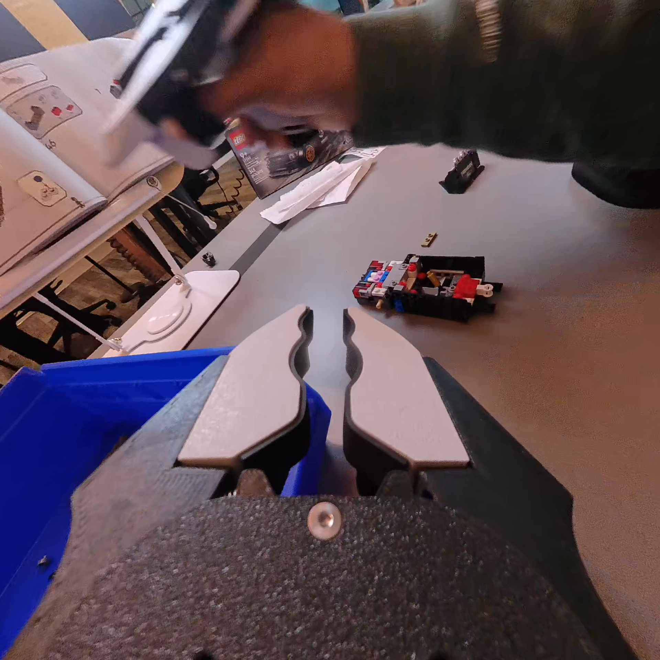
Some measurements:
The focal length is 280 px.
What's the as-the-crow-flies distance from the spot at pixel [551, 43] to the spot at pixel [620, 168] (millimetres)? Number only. 185
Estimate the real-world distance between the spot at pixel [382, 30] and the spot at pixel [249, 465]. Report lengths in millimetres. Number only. 241
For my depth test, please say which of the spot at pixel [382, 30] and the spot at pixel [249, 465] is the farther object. spot at pixel [382, 30]
